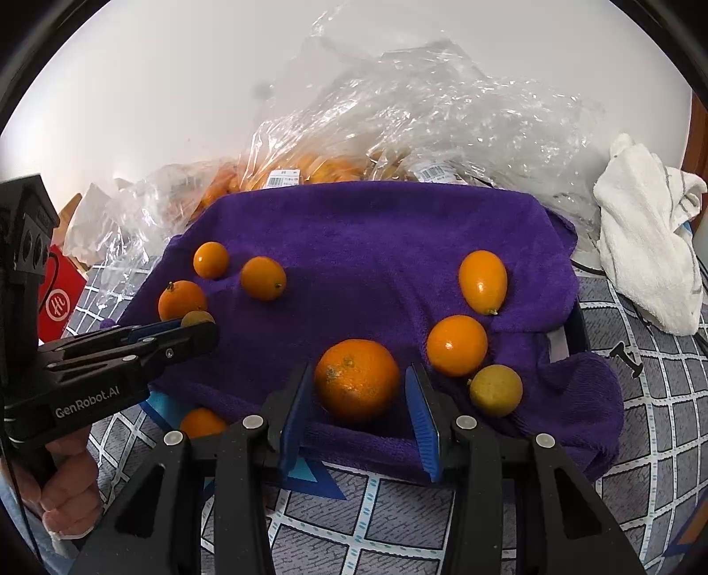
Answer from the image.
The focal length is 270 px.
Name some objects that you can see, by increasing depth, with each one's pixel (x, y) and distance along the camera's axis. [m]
yellow-green round fruit: [496, 390], 0.107 m
purple towel: [379, 262], 0.203 m
clear plastic bag: [357, 101], 0.260 m

